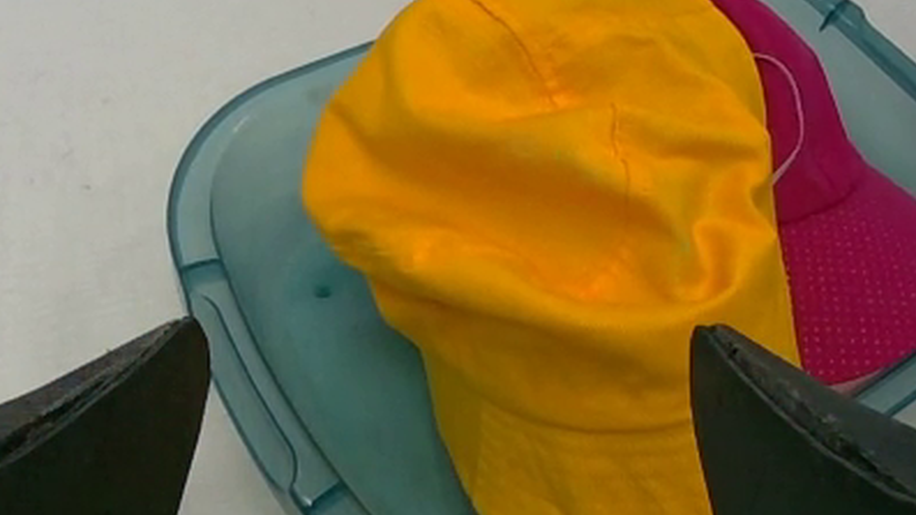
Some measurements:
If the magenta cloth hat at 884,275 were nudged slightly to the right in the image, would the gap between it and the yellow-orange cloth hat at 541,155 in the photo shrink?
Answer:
no
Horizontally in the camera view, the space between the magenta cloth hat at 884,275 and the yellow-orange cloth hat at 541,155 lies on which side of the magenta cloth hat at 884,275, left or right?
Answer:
left
